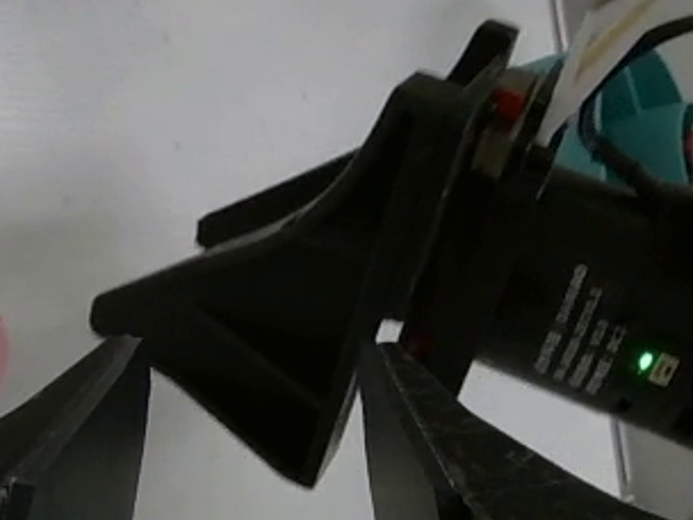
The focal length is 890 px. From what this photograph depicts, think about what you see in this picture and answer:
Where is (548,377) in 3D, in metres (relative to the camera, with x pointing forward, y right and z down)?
(0.219, 0.048, 0.028)

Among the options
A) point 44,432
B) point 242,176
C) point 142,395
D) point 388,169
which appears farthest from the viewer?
point 242,176

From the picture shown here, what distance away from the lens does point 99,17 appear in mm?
337

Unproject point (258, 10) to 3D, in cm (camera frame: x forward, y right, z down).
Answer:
(40.7, -4.0, -11.4)

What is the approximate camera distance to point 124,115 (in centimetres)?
34.1

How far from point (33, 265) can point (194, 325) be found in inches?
4.23

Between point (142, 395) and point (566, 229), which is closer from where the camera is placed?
point (142, 395)

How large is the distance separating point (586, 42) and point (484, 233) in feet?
0.150

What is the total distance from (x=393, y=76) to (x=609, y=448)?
330 mm

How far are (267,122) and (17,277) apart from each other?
0.147 m

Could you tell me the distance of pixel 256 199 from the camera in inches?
11.64

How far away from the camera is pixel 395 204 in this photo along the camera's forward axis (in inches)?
7.25

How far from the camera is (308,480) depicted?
21.4 cm

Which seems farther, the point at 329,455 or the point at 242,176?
the point at 242,176

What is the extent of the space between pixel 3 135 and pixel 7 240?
0.120ft

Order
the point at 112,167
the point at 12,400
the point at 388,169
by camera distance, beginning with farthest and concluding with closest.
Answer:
the point at 112,167 → the point at 12,400 → the point at 388,169

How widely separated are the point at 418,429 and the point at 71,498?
0.039m

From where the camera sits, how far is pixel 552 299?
0.207m

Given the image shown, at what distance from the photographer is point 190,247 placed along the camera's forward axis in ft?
1.182

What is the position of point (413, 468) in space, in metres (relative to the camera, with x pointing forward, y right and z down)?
(0.092, 0.007, 0.021)

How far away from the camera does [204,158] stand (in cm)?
37.1

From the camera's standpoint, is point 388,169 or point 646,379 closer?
point 388,169

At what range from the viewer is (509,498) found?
8.2 cm
